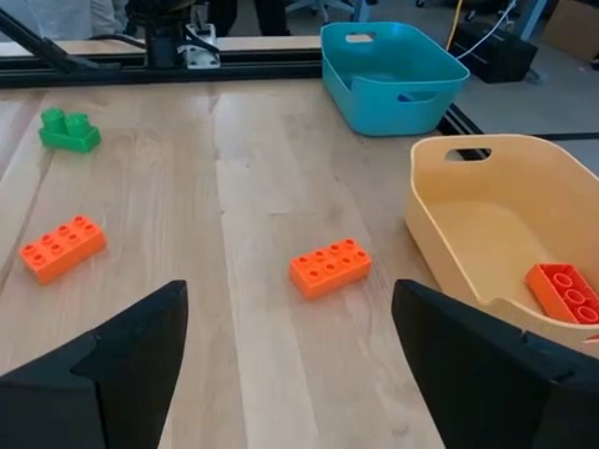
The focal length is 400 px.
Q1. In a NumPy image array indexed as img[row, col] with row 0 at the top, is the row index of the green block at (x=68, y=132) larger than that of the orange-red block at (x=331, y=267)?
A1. no

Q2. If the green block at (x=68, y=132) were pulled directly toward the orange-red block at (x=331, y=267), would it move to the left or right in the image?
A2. right

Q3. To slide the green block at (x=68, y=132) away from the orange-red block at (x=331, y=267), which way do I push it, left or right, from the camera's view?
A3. left

